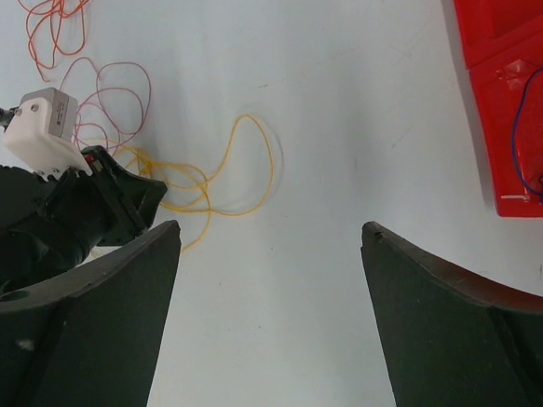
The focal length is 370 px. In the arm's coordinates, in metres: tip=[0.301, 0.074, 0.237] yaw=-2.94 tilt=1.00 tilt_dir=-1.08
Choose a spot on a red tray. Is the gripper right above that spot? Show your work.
Red tray: at (509, 1)
Spot straight below the gripper: (366, 213)
Error right in the picture ≈ 0.122 m
Error up in the picture ≈ 0.176 m
Picture right, in the arm's axes = (cos(yaw), sin(yaw)) = (cos(-2.94), sin(-2.94)) = (-0.980, -0.200)
Picture up, in the arm's axes = (-sin(yaw), cos(yaw)) = (0.200, -0.980)
Move = error right × picture right + error up × picture up = 0.122 × (-0.980, -0.200) + 0.176 × (0.200, -0.980) = (-0.084, -0.197) m
New position = tip + move = (0.301, 0.074) + (-0.084, -0.197) = (0.217, -0.123) m
Distance to move = √((-0.084)² + (-0.197)²) = 0.214 m
Lined up (within 0.02 m)? 0.214 ≥ 0.02, so no
